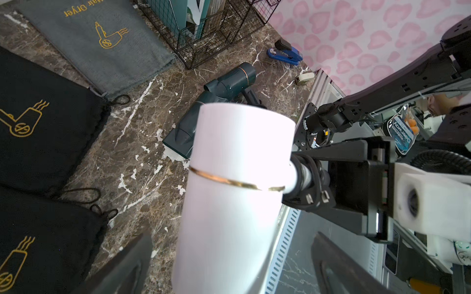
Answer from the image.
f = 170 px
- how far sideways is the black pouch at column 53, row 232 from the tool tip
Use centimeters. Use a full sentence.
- With respect to the gripper tips, the lateral displacement of the black pouch at column 53, row 232 is 30.2 centimeters left.
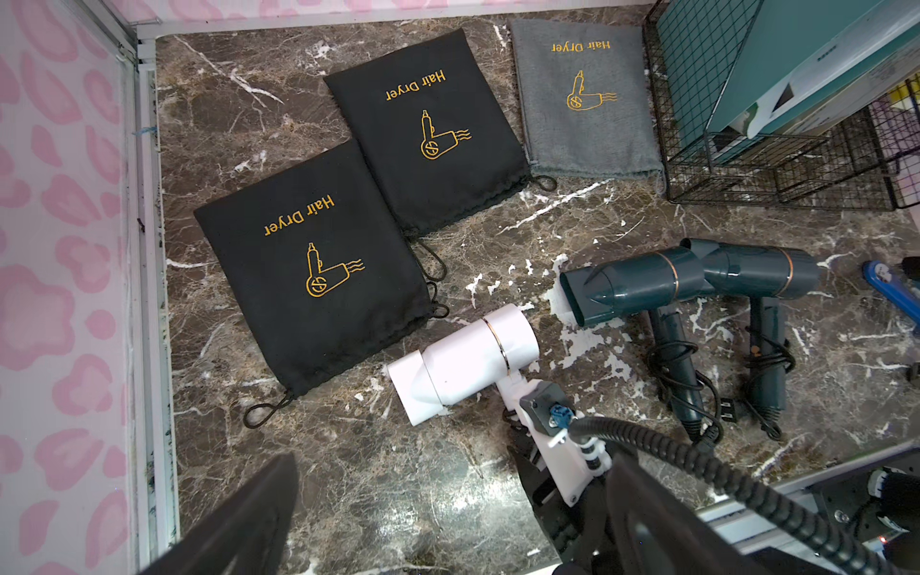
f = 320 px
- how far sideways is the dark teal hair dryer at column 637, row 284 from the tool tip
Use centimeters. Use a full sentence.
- With respect to the gripper tips, the lateral displacement of the dark teal hair dryer at column 637, row 284 is 22.2 centimeters right.
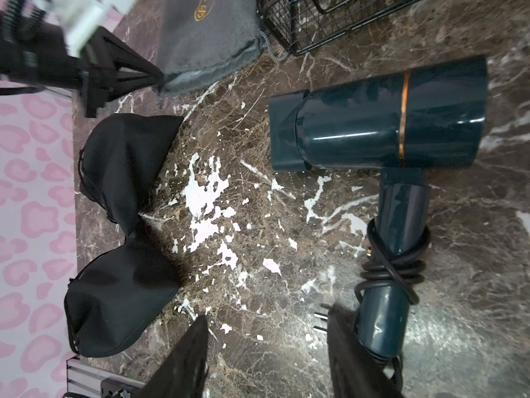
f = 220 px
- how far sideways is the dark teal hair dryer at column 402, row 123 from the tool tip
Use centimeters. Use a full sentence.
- With respect to the gripper tips, the lateral displacement of the dark teal hair dryer at column 402, row 123 is 8.7 centimeters right.
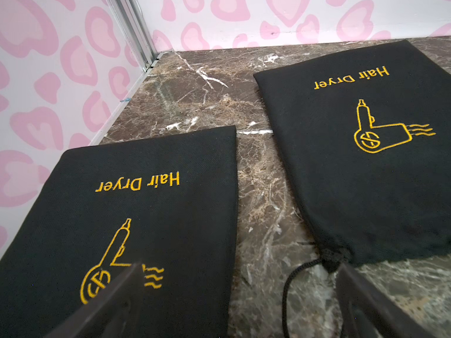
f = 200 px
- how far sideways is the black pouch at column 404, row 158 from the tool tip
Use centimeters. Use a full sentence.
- With respect to the gripper tips, the lateral displacement of the black pouch at column 404, row 158 is 15.0 centimeters right.
